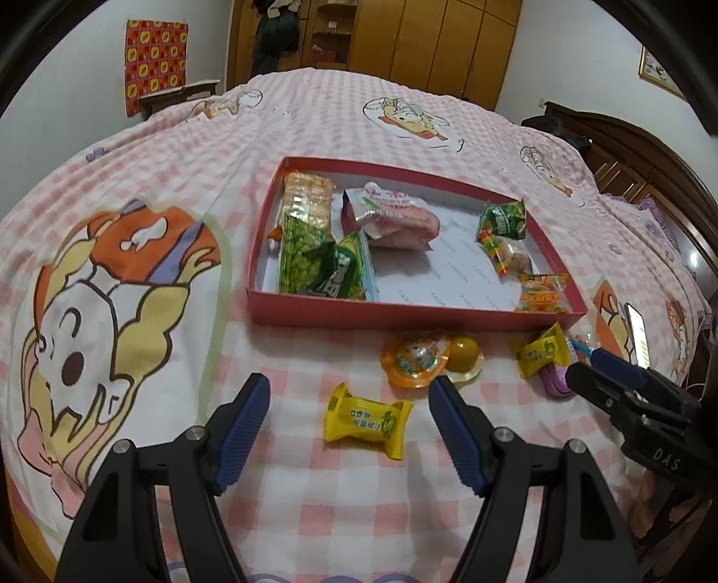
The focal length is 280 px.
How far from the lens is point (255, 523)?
0.09m

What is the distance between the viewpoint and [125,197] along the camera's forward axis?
0.638 ft

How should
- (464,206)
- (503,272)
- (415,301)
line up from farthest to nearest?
(464,206) > (503,272) > (415,301)

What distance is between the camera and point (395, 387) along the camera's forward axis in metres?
0.15

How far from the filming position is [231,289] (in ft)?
0.52

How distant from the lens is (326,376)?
0.15m

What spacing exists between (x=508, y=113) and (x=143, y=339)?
10.380 feet

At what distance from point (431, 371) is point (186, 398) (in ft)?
0.45

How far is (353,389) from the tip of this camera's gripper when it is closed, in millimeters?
23

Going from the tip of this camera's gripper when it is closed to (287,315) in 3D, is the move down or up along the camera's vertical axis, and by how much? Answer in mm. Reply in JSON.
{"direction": "up", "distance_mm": 30}

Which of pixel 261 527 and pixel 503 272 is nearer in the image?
pixel 261 527

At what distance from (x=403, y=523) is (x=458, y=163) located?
0.57 meters

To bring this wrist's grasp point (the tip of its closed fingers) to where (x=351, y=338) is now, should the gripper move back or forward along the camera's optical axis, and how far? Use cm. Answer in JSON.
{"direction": "forward", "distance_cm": 3.7}

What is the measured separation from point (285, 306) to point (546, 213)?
0.44 m

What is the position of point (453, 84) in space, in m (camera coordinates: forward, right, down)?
(1.965, 1.087, -2.273)

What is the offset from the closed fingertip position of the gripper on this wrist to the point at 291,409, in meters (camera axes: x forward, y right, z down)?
(0.005, -0.029, 0.019)

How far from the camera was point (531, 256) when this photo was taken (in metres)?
0.26

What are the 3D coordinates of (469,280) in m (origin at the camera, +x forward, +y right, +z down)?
(0.216, 0.104, -0.023)

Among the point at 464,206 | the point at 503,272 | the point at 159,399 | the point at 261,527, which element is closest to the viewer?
the point at 261,527

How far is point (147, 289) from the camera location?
149mm

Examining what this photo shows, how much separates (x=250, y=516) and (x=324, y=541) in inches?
1.43

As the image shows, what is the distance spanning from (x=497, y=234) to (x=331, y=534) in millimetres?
280

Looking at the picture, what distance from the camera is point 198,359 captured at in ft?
0.45

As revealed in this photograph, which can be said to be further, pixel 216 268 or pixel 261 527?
pixel 216 268

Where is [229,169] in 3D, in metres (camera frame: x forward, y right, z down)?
(0.272, -0.138, -0.161)

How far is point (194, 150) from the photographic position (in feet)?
1.00

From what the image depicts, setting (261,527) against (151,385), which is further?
(151,385)
